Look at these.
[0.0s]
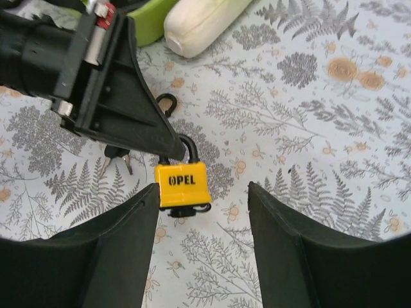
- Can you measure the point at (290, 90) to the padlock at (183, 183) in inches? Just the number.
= 9.0
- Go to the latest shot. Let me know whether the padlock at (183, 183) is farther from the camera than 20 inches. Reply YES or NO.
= NO
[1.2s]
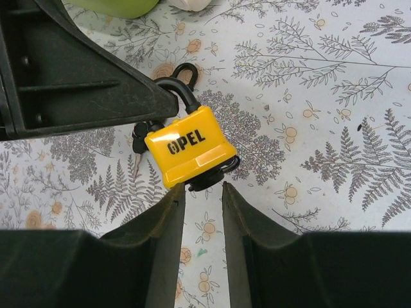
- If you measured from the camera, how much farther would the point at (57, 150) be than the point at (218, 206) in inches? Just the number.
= 4.7
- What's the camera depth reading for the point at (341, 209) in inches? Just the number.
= 8.9
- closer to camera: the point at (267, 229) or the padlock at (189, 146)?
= point at (267, 229)
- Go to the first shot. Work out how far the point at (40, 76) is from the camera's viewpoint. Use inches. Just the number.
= 7.3
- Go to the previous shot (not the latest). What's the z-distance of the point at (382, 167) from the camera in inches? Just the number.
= 11.8
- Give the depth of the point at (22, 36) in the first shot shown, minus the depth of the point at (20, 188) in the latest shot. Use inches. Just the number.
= -9.3
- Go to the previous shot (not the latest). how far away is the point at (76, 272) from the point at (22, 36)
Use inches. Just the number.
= 7.7
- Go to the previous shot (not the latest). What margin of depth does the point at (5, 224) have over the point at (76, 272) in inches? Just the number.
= 11.5
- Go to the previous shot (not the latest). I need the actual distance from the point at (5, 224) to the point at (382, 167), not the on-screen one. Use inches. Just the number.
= 19.7
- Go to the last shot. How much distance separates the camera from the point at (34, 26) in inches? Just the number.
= 5.1
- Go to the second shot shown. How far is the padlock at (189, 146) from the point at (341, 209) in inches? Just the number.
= 6.4
